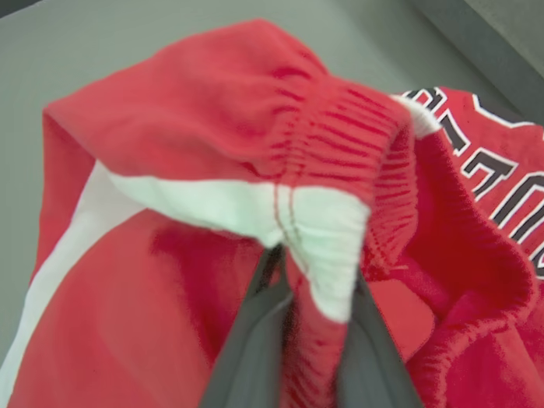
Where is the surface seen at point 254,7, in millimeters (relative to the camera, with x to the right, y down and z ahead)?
(-21, -259, 498)

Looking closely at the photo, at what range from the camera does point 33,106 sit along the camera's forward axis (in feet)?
1.428

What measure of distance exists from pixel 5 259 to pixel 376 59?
47.5 cm

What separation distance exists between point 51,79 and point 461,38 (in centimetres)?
48.2

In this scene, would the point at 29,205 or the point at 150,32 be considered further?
the point at 150,32

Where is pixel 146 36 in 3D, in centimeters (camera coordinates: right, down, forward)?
(-15.3, -20.5, 47.3)

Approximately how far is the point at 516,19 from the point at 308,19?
0.250 metres

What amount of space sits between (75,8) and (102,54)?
79 mm

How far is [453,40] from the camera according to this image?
1.483ft

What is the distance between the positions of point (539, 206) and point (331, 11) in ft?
1.320

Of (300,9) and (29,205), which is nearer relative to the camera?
(29,205)

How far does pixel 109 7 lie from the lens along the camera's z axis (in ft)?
1.586

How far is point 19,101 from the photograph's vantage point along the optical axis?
0.436 metres

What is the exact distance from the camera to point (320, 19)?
49.8cm

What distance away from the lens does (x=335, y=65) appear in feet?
1.558

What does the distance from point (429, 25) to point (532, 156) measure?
14.51 inches

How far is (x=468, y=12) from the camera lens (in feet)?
1.287

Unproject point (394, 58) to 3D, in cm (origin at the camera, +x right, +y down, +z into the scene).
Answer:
(16.1, -19.0, 48.3)

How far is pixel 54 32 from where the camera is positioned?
46.7cm

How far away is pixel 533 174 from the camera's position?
21.0 centimetres
